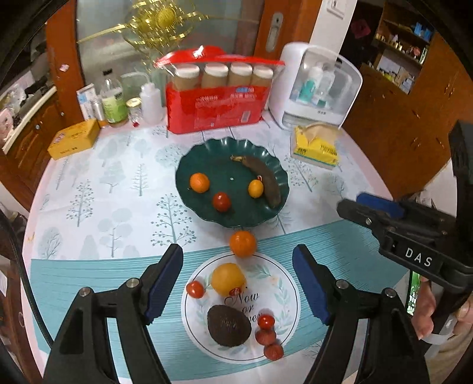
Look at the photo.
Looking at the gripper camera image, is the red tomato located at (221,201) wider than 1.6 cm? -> Yes
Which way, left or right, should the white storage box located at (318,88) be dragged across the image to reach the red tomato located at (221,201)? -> left
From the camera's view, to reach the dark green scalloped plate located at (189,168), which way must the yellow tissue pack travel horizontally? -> left
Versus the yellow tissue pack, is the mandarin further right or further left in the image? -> left
